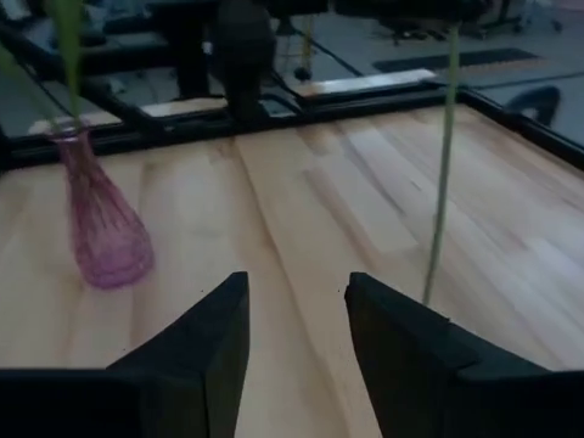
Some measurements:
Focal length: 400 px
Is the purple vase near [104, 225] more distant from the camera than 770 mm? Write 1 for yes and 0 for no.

0

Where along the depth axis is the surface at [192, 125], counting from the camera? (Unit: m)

0.576

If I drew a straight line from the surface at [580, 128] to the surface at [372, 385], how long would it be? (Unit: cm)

292.2

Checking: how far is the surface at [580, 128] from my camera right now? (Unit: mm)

2418

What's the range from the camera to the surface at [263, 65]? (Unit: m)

0.553

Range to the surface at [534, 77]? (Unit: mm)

3088

